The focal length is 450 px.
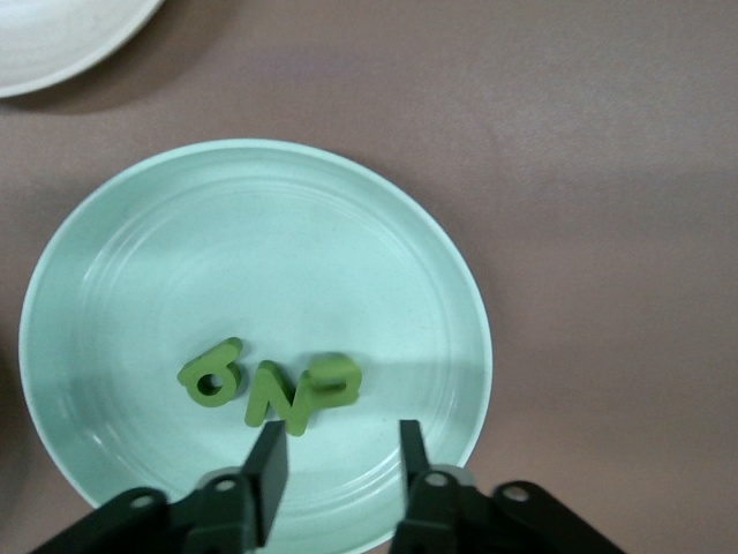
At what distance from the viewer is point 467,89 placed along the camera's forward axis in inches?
7.58

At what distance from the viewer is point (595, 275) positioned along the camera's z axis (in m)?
0.214

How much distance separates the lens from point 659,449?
238mm

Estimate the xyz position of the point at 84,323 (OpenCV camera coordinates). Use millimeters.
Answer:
(-129, 20, 199)

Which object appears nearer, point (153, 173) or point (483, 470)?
point (153, 173)

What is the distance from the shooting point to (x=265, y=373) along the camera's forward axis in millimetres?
206

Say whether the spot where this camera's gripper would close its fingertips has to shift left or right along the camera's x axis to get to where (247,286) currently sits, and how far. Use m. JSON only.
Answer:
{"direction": "left", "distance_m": 0.046}

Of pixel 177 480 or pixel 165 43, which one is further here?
pixel 177 480

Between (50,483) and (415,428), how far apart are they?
0.683 feet

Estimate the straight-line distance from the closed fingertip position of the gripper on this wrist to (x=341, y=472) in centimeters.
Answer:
7.5

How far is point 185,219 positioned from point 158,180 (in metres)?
0.021

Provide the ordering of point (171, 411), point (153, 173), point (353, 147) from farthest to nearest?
point (171, 411) > point (353, 147) > point (153, 173)

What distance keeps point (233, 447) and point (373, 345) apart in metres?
0.089

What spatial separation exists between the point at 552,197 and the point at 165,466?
0.748 ft

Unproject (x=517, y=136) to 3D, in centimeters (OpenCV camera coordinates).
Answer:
(6.5, -6.3, 19.8)

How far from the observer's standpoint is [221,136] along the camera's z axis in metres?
0.194

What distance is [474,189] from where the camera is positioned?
0.665ft

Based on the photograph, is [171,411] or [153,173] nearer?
[153,173]

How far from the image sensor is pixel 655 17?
0.188m

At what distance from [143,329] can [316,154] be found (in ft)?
0.390

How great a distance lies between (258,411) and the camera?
21.1 centimetres

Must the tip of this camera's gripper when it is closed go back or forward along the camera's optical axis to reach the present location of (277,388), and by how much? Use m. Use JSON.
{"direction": "forward", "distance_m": 0.044}

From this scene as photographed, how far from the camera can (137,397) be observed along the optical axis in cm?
21.5

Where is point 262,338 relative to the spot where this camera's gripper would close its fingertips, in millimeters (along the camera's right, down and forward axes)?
(-41, -31, 48)

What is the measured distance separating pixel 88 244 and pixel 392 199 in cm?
12.8

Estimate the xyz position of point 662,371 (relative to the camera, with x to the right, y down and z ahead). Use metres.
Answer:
(0.150, 0.047, 0.227)

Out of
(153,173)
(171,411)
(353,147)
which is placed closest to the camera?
(153,173)
